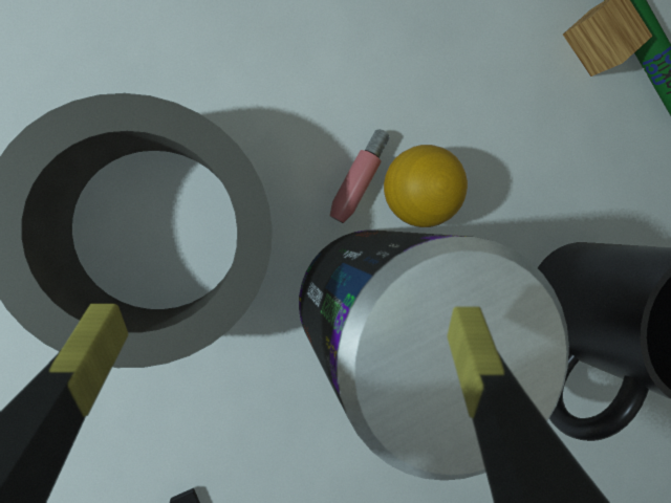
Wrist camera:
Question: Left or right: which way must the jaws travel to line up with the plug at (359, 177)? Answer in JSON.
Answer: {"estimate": "right"}

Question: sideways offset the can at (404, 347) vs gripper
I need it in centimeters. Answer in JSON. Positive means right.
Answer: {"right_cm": 3.1}

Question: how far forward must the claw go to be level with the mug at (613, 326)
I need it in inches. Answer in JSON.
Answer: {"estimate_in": 2.4}

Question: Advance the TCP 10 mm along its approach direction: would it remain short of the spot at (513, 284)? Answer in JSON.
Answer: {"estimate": true}

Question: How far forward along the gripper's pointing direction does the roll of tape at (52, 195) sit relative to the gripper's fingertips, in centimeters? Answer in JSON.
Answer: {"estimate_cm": 8.3}

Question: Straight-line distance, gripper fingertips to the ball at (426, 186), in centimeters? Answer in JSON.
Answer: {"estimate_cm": 11.5}

